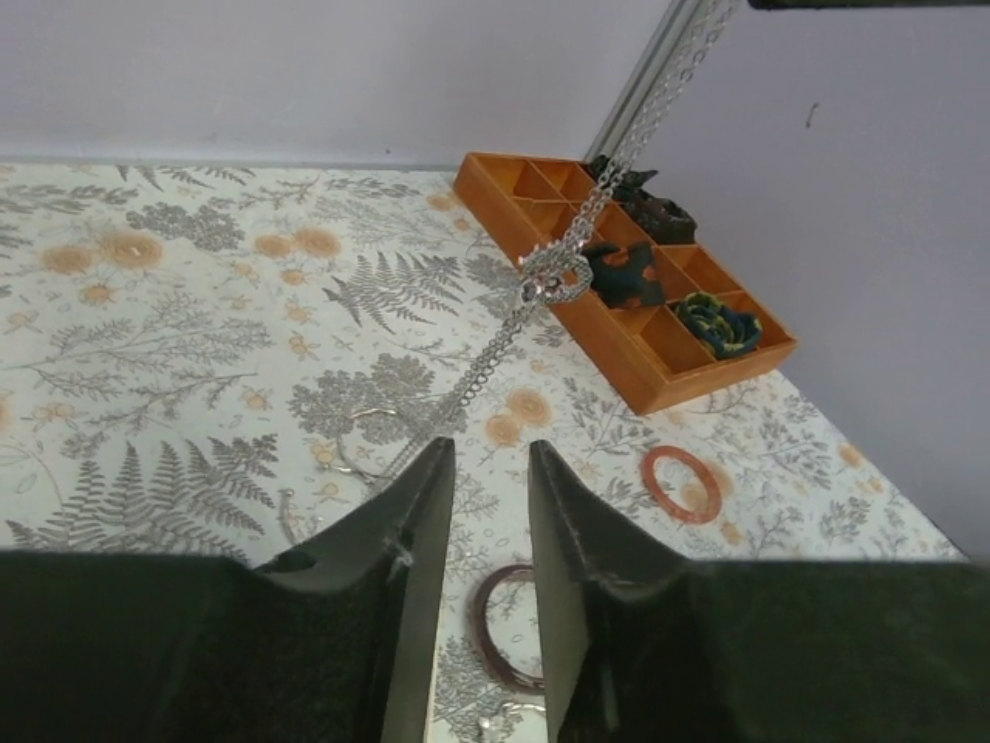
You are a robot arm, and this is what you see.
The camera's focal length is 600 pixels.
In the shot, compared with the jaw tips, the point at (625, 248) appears higher.
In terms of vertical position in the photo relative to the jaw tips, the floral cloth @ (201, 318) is further up.
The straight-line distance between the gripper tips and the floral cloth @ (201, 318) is 35.4 cm.
